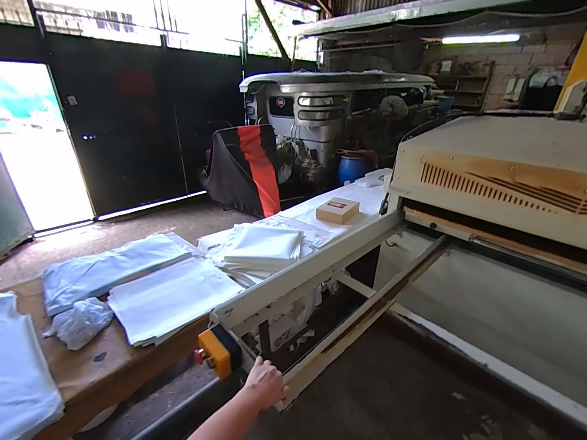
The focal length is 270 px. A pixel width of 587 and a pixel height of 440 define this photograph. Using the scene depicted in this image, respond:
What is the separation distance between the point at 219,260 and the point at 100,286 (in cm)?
48.4

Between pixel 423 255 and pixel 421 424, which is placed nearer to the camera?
pixel 423 255

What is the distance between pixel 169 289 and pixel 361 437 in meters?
1.077

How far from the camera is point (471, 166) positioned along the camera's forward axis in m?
1.142

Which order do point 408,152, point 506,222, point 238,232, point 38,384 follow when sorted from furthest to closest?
point 238,232 → point 408,152 → point 506,222 → point 38,384

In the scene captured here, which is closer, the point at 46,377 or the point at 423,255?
the point at 46,377

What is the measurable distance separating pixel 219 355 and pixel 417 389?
4.512 ft

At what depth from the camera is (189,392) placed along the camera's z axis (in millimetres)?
1509

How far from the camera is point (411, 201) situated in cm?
140.1

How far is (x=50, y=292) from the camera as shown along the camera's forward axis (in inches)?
41.19

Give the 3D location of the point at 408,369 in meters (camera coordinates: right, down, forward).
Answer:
(0.686, 0.893, 1.605)

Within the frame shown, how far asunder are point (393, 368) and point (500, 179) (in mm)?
1240

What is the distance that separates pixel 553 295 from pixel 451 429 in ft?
2.648

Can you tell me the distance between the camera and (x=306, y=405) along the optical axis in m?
1.258

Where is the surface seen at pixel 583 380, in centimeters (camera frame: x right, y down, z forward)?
(116.7, 64.7, 107.9)

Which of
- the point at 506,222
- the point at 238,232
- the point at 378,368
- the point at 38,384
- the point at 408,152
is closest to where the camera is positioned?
the point at 38,384

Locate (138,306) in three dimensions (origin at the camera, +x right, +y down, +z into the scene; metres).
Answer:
(-0.568, 0.319, 0.984)

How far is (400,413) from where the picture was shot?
4.895 ft

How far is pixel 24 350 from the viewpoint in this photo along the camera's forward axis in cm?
82.8

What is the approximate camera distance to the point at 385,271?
162.4cm

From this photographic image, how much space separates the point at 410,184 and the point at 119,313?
1369mm

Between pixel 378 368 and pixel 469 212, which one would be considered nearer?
pixel 469 212

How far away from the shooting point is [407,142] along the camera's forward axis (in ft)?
4.307
